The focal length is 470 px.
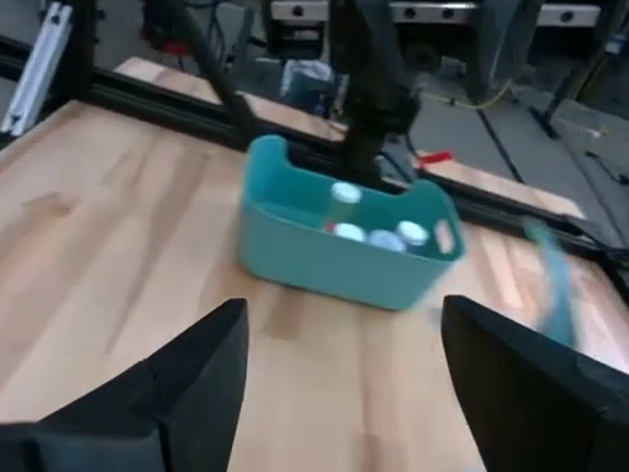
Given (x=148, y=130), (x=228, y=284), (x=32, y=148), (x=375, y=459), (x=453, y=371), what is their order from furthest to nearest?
(x=148, y=130) > (x=32, y=148) > (x=228, y=284) > (x=375, y=459) > (x=453, y=371)

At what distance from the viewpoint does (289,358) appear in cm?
36.8

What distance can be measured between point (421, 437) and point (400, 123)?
14.00 inches

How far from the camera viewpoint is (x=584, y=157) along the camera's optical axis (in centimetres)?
385.5

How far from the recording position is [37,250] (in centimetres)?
37.6

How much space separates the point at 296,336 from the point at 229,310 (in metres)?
0.29

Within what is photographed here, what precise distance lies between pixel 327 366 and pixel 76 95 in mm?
444

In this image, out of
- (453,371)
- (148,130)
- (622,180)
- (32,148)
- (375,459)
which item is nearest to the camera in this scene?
(453,371)

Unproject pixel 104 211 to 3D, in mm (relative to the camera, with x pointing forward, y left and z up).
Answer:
(436, 193, 23)

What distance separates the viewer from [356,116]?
57.8 centimetres

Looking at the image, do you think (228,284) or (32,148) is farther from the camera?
(32,148)

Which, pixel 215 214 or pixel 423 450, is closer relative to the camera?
pixel 423 450

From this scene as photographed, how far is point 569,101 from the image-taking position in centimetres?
460.4

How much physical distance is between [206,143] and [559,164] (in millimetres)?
3520

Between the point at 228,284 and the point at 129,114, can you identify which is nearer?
the point at 228,284

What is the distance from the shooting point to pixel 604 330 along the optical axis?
20.90 inches

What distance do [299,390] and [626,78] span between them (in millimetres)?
5282

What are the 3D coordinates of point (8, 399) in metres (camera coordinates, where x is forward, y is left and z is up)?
(0.279, 0.182, -0.097)

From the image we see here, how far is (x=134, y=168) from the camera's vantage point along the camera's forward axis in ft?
1.65

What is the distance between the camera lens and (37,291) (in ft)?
1.13

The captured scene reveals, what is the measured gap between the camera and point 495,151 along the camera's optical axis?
11.034ft

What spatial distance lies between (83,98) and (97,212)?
217 millimetres

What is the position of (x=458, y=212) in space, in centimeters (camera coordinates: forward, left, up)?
(63.2, -19.0, 3.1)
